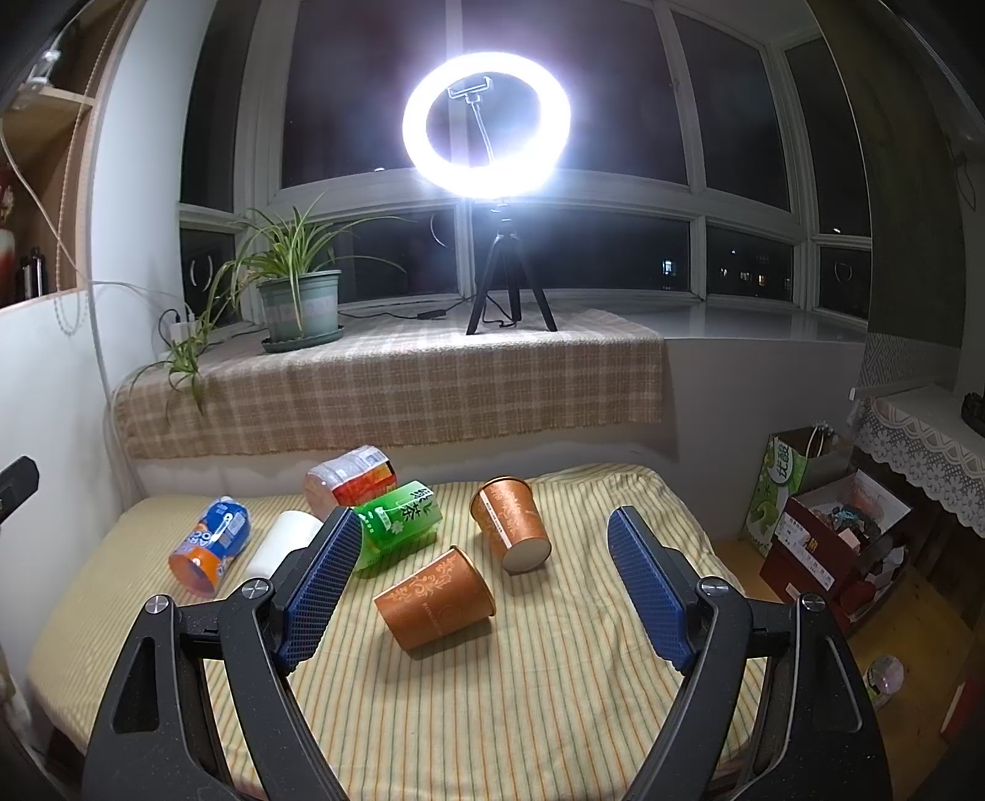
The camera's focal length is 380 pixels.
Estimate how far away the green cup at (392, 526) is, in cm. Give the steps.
Actual size ≈ 6.0 cm
Edges: (379, 497), (402, 549)
Size in the image = sqrt((402 - 379)^2 + (549 - 497)^2) = 57 px
Distance from the camera = focal length * actual size / size in the image = 380 * 6.0 / 57 = 40.0 cm
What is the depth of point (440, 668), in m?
0.25
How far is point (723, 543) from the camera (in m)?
0.67
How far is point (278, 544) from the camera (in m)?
0.30
